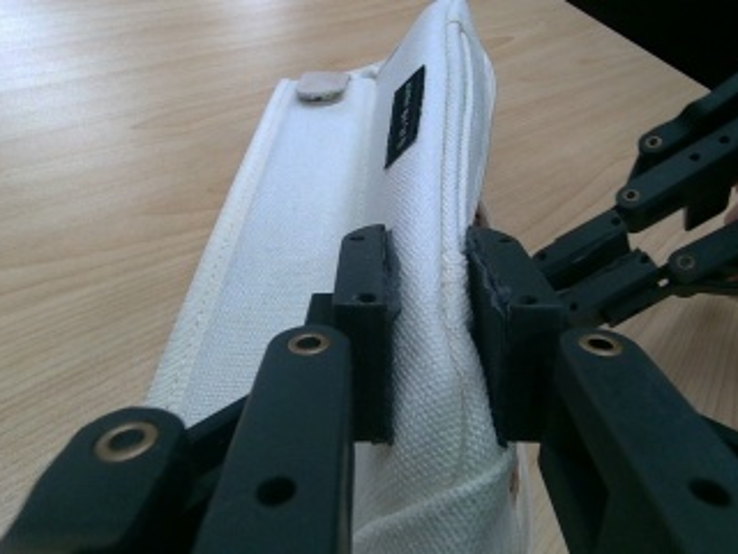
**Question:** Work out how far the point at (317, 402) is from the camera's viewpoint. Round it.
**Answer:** 6 cm

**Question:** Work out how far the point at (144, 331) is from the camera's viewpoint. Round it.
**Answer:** 18 cm

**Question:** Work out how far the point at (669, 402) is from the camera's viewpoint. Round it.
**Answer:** 6 cm

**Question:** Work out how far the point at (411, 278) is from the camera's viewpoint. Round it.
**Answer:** 11 cm

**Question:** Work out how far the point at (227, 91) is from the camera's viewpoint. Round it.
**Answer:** 28 cm

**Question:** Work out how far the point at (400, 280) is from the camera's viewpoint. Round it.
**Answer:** 11 cm

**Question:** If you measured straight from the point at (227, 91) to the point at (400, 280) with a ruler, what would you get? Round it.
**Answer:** 22 cm

